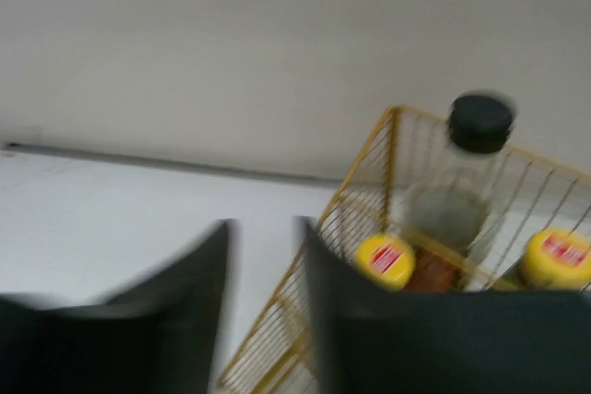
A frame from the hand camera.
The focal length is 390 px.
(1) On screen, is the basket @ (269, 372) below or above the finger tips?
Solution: In the picture, the basket @ (269, 372) is below the finger tips.
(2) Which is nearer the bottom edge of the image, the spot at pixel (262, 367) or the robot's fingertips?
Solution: The spot at pixel (262, 367) is closer to the bottom edge than the robot's fingertips.
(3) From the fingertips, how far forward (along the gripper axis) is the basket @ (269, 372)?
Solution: The basket @ (269, 372): 15 mm.
